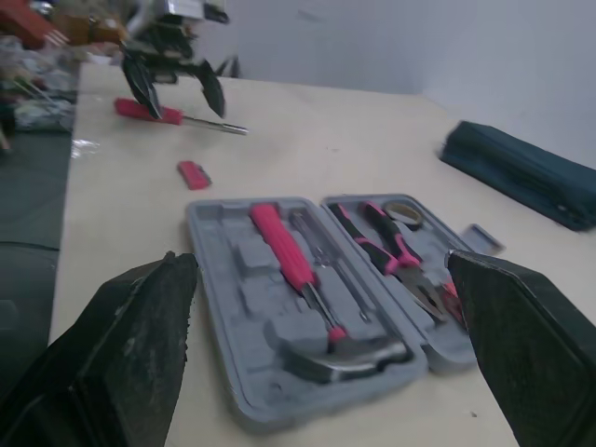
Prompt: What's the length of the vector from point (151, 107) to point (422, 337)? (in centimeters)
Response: About 34.7 cm

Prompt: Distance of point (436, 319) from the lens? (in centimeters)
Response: About 26.0 cm

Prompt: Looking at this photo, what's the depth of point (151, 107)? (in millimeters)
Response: About 391 mm

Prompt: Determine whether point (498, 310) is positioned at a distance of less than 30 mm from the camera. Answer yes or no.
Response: No

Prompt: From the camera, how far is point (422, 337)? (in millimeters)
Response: About 238 mm

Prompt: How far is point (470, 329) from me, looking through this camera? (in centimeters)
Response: About 8.9 cm

